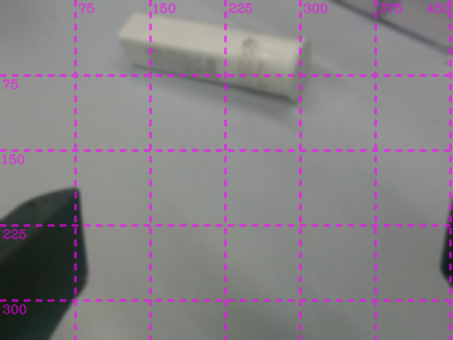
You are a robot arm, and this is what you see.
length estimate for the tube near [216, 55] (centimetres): 9
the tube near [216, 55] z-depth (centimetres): 18
